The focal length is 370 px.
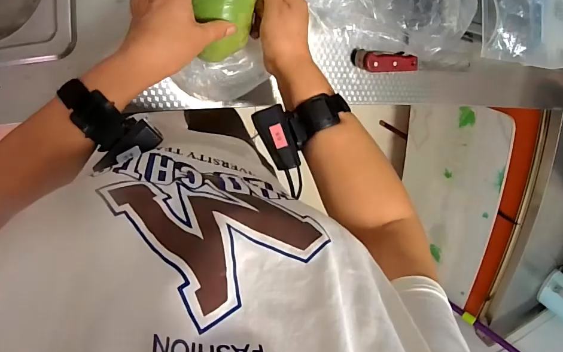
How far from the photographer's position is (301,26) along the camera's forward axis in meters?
0.39

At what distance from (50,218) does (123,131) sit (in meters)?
0.13

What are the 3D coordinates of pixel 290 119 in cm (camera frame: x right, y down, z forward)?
(1.0, -5.9, 38.8)

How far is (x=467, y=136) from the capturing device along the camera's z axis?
104.6 cm

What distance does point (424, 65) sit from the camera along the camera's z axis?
585 millimetres

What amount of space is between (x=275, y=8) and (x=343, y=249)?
10.64 inches

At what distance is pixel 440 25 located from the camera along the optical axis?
444 mm

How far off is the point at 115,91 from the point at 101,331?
206mm

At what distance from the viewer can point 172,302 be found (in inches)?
7.32

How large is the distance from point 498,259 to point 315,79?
1049 millimetres

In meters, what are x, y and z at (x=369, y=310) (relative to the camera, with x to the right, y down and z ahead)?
(0.060, 0.087, 0.225)

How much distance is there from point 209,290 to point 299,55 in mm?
272

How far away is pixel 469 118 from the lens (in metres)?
1.02

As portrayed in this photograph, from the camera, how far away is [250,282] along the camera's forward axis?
0.22 m

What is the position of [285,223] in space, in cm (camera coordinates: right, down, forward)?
(0.3, 3.3, 25.8)

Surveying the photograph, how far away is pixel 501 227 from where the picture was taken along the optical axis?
101.3 centimetres

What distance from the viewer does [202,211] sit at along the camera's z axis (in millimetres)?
244
